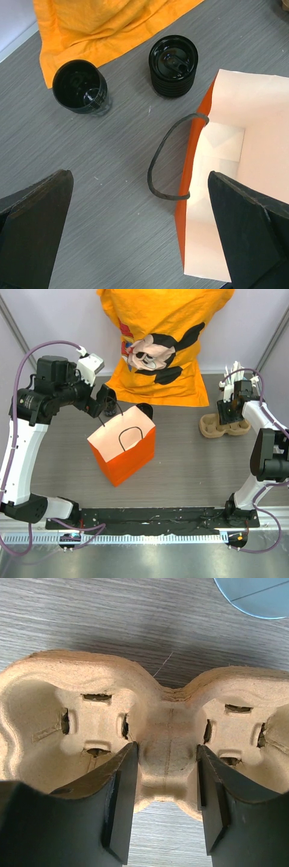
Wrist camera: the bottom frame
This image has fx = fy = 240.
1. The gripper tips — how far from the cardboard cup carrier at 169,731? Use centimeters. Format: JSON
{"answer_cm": 1.7}
